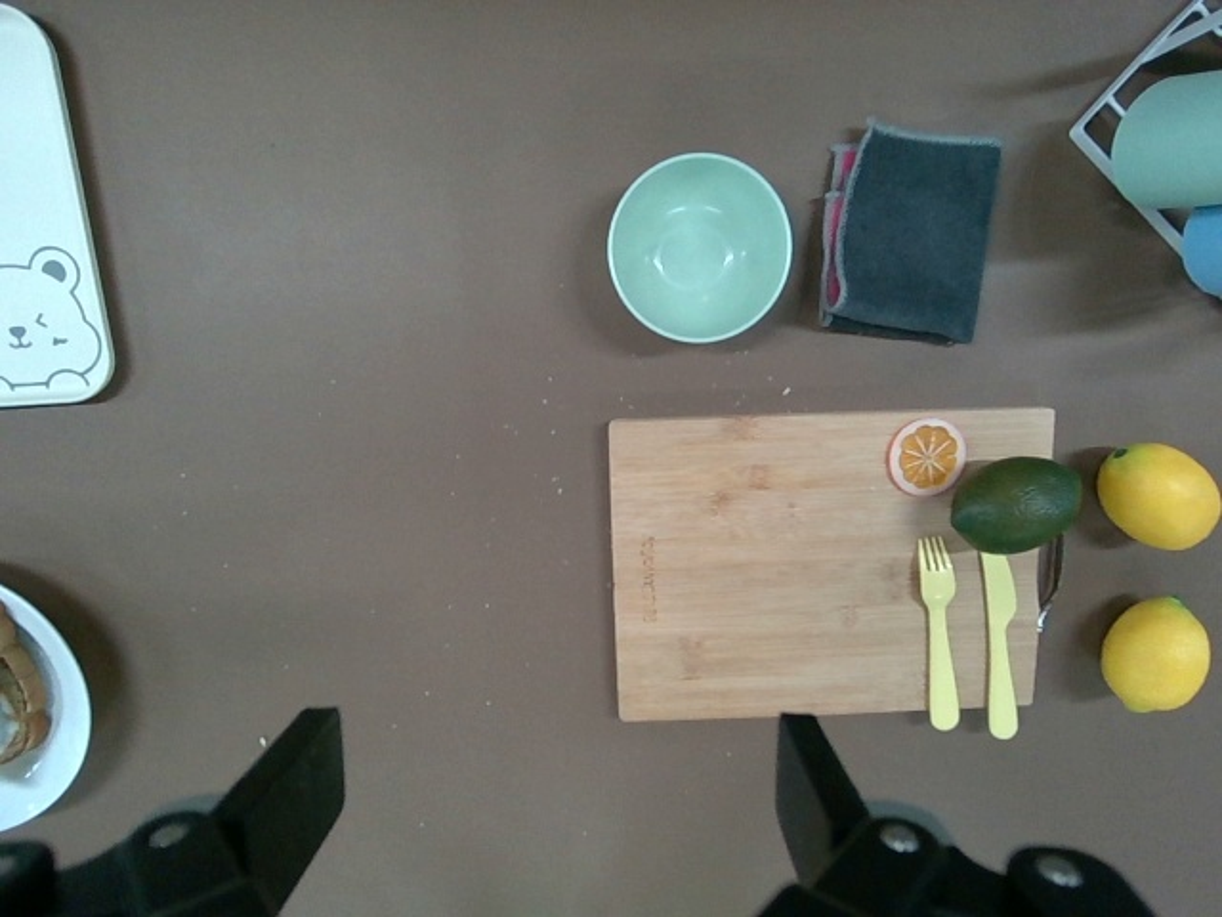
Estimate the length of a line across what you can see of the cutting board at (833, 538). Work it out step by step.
Physical size ≈ 23.7 cm
Edges: (830, 413), (839, 713)
Size in pixels = √((839 - 830)² + (713 - 413)²) = 300 px
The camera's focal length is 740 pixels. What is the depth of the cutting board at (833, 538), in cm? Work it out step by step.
Distance from the camera = focal length · physical size / size in pixels = 740 · 23.7 / 300 = 58.5 cm
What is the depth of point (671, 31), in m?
0.506
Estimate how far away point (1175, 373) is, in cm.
54.7
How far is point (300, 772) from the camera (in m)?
0.129
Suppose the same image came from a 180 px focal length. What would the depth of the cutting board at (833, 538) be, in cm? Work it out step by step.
Distance from the camera = focal length · physical size / size in pixels = 180 · 23.7 / 300 = 14.2 cm
